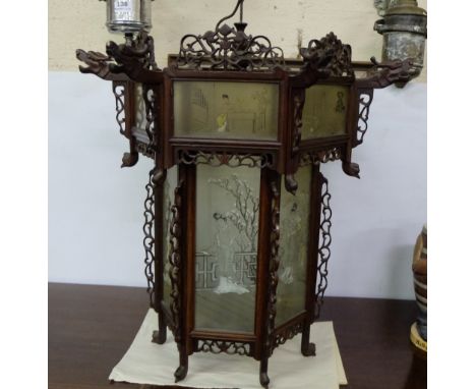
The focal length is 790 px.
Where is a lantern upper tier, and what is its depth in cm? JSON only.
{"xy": [242, 100], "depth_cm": 108.9}
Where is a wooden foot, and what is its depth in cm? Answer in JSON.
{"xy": [306, 342], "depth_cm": 129.2}
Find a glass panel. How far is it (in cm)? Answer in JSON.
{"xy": [226, 246], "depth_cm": 118.6}
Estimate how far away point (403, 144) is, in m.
1.50
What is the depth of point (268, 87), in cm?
107.8
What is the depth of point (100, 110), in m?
1.51
